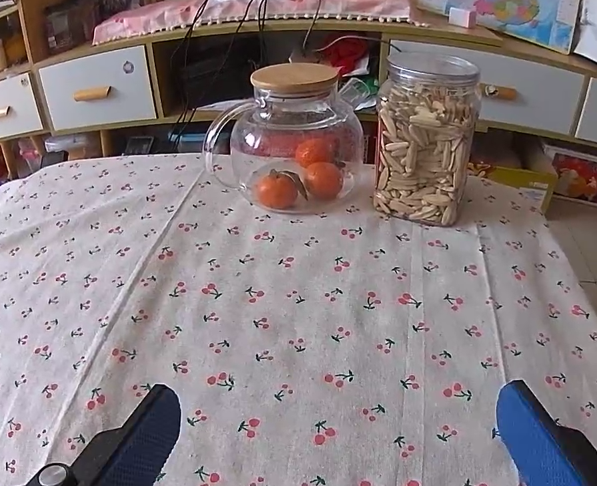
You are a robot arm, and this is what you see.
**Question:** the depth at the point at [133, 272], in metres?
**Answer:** around 0.348 m

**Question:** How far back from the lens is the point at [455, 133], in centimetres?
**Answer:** around 32.9 cm

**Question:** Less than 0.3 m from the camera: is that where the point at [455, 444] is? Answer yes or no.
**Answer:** yes

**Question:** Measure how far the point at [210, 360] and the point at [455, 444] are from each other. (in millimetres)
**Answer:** around 176 mm

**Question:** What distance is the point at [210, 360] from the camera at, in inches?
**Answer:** around 11.1 in

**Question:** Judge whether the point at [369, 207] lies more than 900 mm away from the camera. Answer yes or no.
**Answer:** no

